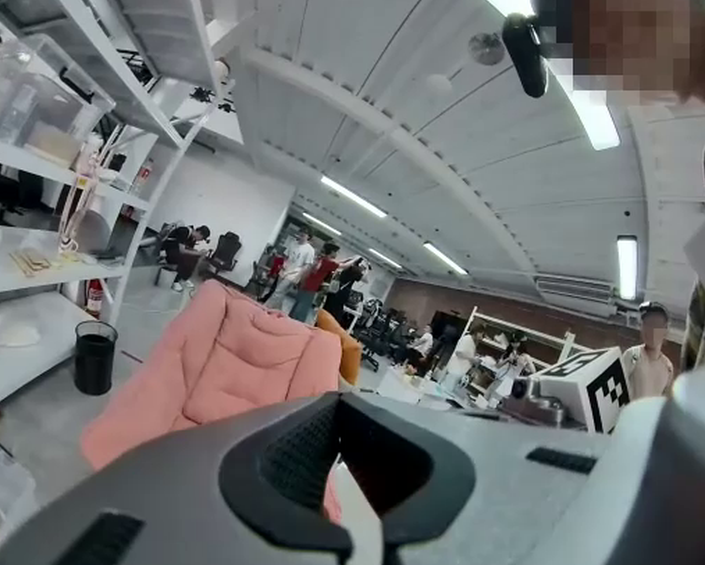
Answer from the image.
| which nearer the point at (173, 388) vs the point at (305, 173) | point at (173, 388) |
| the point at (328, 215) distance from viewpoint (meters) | 5.15 |
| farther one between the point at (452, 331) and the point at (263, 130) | point at (452, 331) |
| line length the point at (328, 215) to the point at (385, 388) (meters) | 4.18 |
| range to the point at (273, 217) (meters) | 4.56 |
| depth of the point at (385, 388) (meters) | 2.51 |
